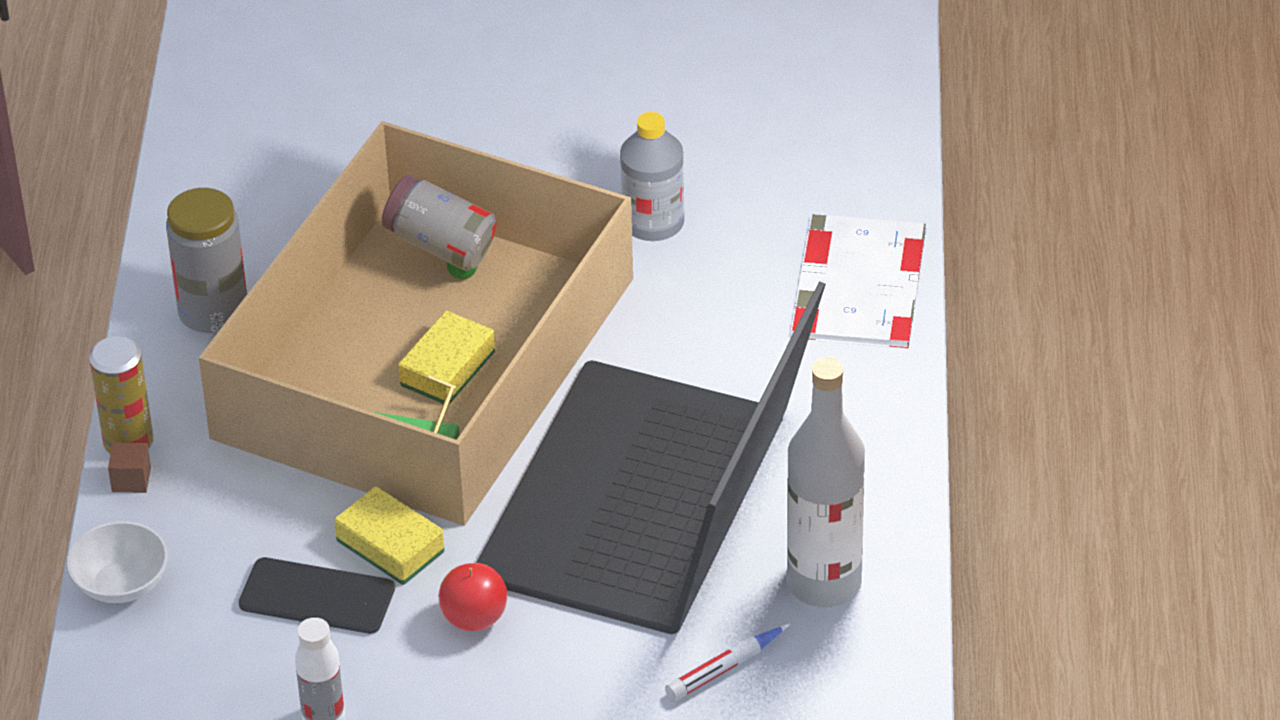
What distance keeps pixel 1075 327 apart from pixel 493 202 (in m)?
1.140

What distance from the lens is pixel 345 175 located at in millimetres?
4455

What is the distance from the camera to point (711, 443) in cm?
430.7

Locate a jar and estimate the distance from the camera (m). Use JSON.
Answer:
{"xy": [439, 222], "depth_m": 4.427}

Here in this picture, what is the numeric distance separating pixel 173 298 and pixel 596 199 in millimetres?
474

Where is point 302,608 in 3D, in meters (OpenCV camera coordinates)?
(-0.338, 0.249, 4.163)

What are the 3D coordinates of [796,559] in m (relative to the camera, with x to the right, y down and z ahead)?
(0.156, 0.198, 4.131)

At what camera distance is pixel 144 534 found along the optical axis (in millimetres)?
4212

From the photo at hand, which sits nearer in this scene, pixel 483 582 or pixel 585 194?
pixel 483 582

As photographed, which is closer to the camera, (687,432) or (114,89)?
(687,432)

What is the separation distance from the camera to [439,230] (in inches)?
174.29

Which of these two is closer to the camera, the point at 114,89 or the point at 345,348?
the point at 345,348

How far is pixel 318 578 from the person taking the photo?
4.192 m

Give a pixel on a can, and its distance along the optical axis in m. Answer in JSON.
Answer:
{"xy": [121, 392], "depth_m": 4.254}

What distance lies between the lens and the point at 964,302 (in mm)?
5423

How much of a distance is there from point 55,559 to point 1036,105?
1506 millimetres

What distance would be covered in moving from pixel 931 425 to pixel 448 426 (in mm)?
503

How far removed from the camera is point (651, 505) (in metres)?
4.247

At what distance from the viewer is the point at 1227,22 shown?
19.057 ft
